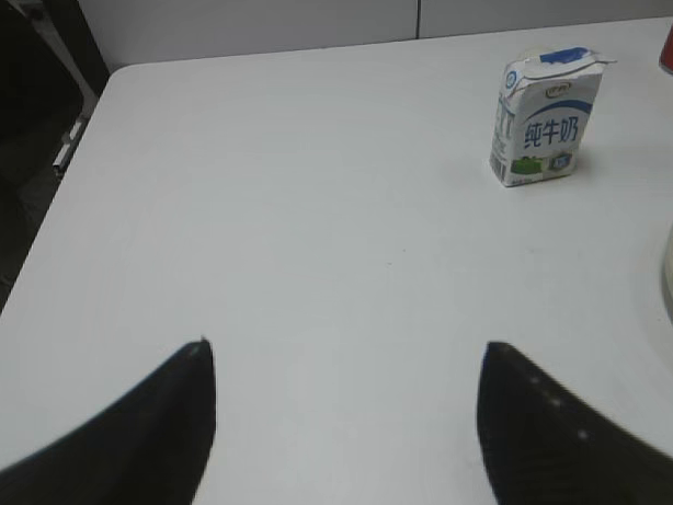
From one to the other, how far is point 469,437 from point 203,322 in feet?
0.676

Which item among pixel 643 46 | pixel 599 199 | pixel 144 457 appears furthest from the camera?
pixel 643 46

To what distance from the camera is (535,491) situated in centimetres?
9.0

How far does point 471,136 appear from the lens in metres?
0.537

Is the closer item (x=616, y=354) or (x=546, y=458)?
(x=546, y=458)

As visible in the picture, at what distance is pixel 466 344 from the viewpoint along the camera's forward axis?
381mm

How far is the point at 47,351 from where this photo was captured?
40.0 centimetres

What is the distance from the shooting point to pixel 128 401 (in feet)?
0.300

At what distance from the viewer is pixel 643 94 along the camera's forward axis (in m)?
0.565

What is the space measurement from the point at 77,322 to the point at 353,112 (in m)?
0.340

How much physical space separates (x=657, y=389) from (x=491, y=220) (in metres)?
0.174

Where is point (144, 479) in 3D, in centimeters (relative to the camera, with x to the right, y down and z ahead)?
(-2.9, 3.5, 8.4)

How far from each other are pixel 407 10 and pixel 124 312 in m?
0.473

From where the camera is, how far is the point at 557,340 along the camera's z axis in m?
0.378

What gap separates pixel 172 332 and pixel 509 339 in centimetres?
24.5

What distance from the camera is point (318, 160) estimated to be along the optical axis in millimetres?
527

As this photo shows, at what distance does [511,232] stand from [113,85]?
48.7cm

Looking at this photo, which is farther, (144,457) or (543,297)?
(543,297)

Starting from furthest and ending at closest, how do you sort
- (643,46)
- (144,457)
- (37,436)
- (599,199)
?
(643,46)
(599,199)
(37,436)
(144,457)

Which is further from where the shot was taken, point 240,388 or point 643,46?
point 643,46

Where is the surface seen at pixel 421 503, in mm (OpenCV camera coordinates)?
(49, 145, 317)

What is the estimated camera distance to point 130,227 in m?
0.481

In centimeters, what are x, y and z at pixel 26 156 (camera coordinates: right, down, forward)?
(-45.3, -14.2, 79.1)
